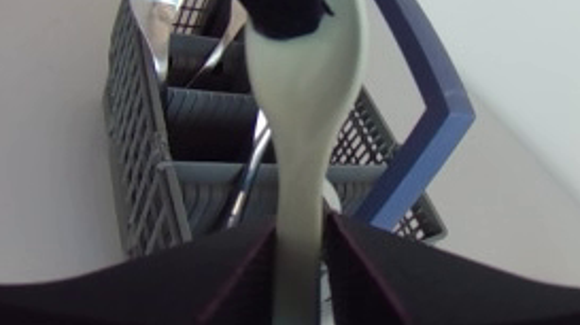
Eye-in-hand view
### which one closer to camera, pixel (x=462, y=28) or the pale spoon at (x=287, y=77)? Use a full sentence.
When pixel (x=462, y=28) and the pale spoon at (x=287, y=77) are compared by distance to the camera, the closer is the pale spoon at (x=287, y=77).

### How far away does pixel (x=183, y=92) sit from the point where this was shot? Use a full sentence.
Relative to the camera, pixel (x=183, y=92) sits at a depth of 25 cm.

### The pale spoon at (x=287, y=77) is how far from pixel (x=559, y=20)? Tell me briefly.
Straight-line distance, pixel (x=559, y=20) to the pale spoon at (x=287, y=77): 65 cm.

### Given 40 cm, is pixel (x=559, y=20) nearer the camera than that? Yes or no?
No

